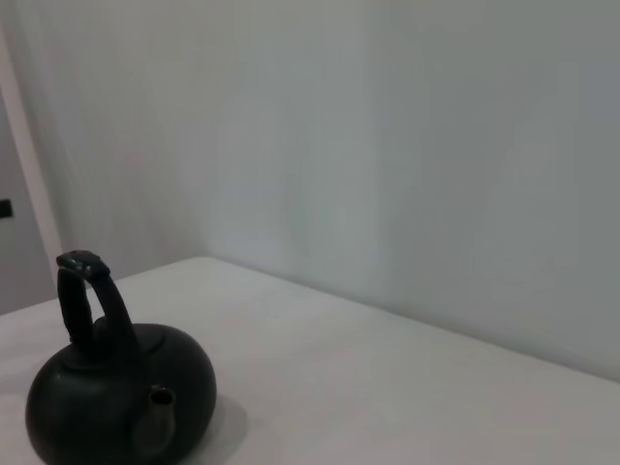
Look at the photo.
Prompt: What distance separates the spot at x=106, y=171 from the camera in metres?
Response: 1.105

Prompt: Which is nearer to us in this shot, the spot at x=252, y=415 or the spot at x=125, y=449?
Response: spot at x=125, y=449

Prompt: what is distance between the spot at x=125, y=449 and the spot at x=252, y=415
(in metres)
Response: 0.119

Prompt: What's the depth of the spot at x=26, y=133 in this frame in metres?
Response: 1.316

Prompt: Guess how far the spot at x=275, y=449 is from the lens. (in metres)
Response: 0.424

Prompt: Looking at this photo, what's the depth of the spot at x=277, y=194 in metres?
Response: 0.732

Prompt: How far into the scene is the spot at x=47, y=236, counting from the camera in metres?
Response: 1.382

